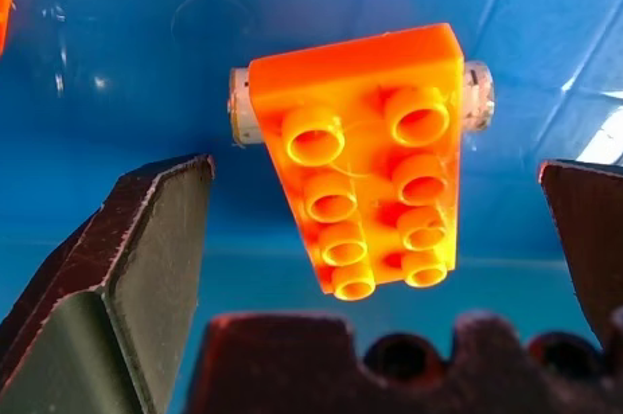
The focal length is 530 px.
In reality, the orange block is 1.3 inches wide.
In the real scene, the orange block and the silver battery are separated by 0.9 inches, point to point.
From the look of it, the silver battery is 3.5 inches from the camera.
In this image, the depth of the orange block is roughly 3.6 inches.
